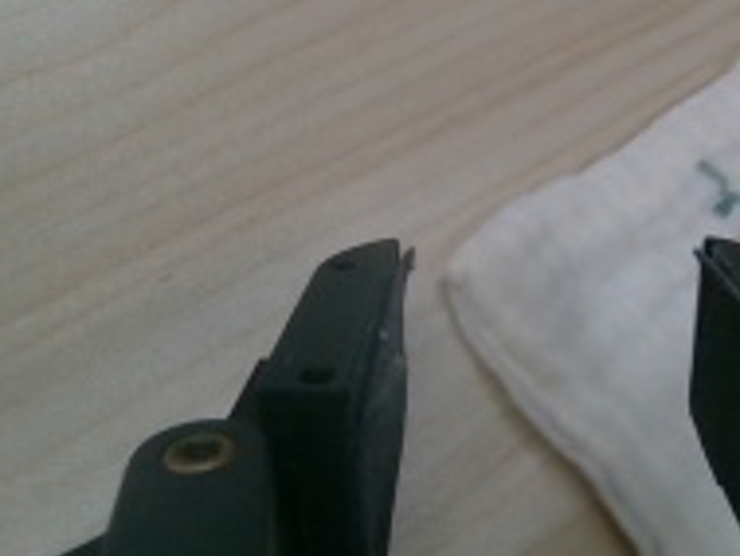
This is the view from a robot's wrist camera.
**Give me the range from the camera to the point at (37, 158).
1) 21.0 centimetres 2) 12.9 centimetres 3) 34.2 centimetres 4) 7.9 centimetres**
2)

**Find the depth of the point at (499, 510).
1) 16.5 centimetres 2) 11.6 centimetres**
2)

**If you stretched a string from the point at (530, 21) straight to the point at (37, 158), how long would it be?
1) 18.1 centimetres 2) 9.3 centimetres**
2)

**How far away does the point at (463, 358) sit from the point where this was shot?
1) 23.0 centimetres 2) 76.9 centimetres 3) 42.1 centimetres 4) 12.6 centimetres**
4)

